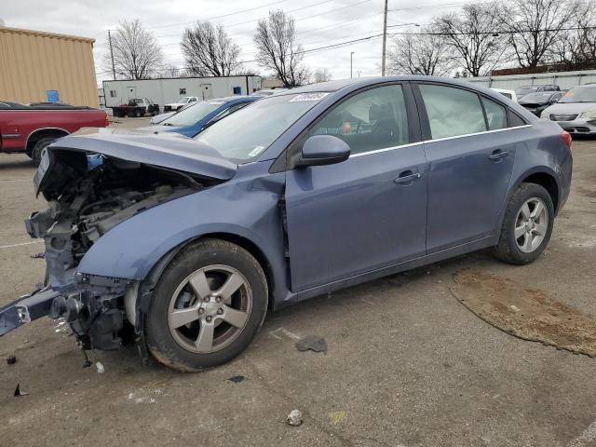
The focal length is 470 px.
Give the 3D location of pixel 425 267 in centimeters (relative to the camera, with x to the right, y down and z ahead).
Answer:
(116, 40, 427)

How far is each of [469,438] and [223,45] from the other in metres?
78.7

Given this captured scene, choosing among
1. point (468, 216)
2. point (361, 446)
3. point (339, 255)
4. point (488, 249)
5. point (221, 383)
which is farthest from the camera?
point (488, 249)

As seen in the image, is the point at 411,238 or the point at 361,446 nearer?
the point at 361,446

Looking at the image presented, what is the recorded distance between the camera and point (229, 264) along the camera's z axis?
2.64m

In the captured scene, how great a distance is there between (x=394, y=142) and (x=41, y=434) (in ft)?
8.94

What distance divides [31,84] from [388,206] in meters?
17.3

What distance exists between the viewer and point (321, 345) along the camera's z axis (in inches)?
117

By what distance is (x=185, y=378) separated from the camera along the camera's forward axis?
2635 millimetres

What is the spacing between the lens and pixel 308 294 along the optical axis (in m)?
3.03

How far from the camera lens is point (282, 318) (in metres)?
3.37

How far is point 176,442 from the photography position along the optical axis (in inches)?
84.4

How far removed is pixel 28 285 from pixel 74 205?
1.47m

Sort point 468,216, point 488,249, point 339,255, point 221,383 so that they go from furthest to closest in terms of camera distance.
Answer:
point 488,249, point 468,216, point 339,255, point 221,383

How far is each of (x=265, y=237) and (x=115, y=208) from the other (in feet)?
3.22

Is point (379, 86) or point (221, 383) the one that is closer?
point (221, 383)

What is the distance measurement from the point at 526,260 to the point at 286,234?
2558 mm

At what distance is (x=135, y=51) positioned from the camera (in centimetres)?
7644

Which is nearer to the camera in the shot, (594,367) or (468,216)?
(594,367)

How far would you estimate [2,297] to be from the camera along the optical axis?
382 centimetres

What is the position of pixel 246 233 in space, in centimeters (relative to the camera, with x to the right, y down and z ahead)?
(-30, 6, 270)

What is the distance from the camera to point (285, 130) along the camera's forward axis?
303cm

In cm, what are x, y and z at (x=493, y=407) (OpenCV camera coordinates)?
(98, 92, 234)
